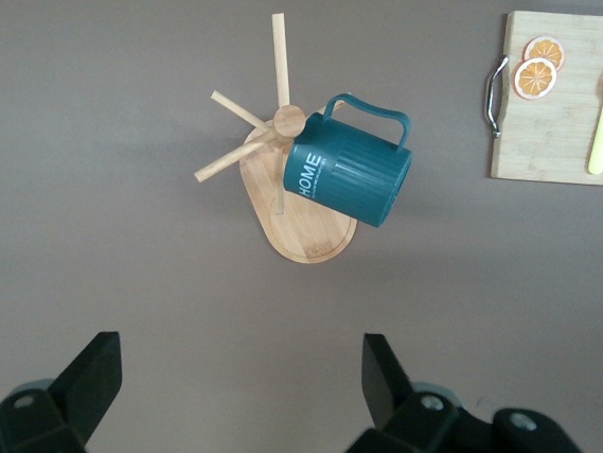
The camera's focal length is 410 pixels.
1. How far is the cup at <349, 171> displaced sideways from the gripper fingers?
3.2 inches to the right
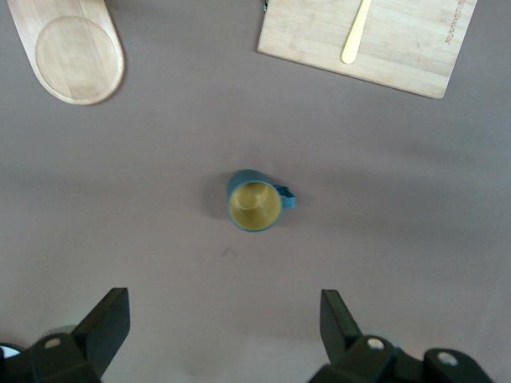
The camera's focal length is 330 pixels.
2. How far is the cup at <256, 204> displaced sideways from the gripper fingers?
1.1 inches to the right
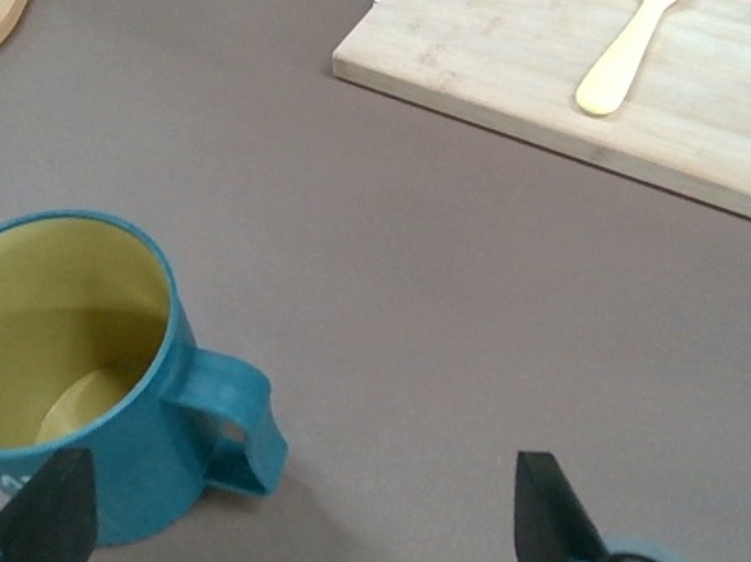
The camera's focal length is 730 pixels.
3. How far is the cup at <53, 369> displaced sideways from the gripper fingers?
4.2 inches to the left
